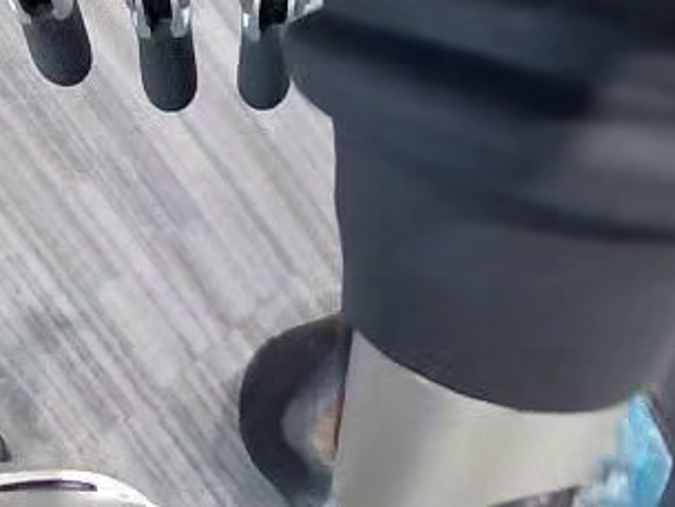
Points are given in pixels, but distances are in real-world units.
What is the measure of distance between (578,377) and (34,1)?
0.127 m

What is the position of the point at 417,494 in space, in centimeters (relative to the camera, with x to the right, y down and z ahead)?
(1.0, 3.1, 9.2)

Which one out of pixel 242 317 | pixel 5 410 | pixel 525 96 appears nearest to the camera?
pixel 525 96

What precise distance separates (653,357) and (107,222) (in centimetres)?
58.0

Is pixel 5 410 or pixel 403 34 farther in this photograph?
pixel 5 410

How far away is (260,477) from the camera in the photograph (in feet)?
2.139

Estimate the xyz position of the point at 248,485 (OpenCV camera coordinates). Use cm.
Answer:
(-8.5, 21.6, 64.5)

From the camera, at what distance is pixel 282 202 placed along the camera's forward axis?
0.700 metres

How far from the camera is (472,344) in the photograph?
73 mm

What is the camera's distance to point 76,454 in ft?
1.857

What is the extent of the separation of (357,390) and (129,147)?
582 mm

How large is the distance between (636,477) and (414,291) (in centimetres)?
52.2

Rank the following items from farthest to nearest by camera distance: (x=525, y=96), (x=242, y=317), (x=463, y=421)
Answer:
(x=242, y=317), (x=463, y=421), (x=525, y=96)

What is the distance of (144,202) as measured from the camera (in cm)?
62.3

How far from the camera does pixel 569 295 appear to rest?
6.7cm

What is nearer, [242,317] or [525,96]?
[525,96]

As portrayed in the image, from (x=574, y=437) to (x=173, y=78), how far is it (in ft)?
0.411

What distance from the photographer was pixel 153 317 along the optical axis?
614 millimetres

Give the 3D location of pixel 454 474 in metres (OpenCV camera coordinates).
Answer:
(0.014, 0.027, 0.088)

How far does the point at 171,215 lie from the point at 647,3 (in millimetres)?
615

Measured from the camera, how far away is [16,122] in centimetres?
56.9

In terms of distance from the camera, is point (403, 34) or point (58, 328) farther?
point (58, 328)

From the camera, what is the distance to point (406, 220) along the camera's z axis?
0.215 feet
